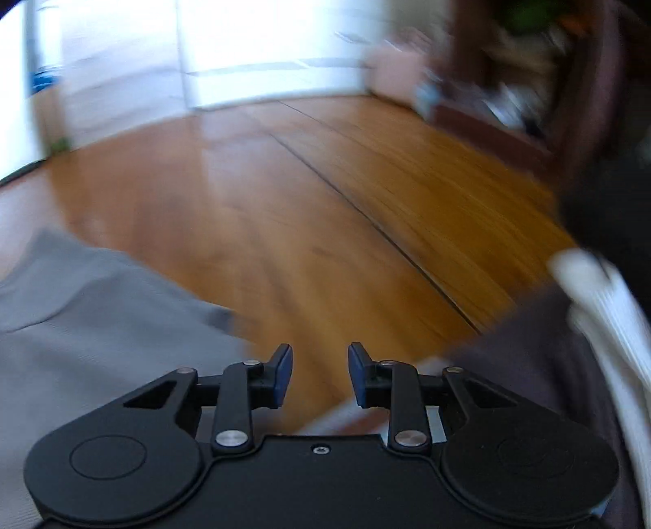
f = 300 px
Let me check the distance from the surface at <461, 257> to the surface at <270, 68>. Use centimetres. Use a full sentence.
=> Going straight from the surface at <461, 257> to the surface at <270, 68> covers 94.9 centimeters.
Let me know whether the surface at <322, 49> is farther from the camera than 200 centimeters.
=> Nope
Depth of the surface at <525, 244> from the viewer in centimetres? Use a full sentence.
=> The depth of the surface at <525, 244> is 28.1 centimeters.
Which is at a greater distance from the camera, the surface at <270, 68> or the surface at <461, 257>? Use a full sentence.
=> Between the surface at <270, 68> and the surface at <461, 257>, the more distant from the lens is the surface at <270, 68>.
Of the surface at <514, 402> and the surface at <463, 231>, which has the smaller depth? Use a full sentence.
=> When the surface at <514, 402> and the surface at <463, 231> are compared by distance to the camera, the closer is the surface at <514, 402>.
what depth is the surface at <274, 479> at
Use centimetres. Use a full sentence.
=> In camera coordinates, the surface at <274, 479> has a depth of 4.6 centimeters.
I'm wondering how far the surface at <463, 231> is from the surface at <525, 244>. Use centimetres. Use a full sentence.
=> The direct distance between the surface at <525, 244> and the surface at <463, 231> works out to 7.7 centimeters.
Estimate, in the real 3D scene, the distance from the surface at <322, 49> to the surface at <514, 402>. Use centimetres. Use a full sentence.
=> In the real scene, the surface at <322, 49> and the surface at <514, 402> are separated by 115.7 centimeters, point to point.
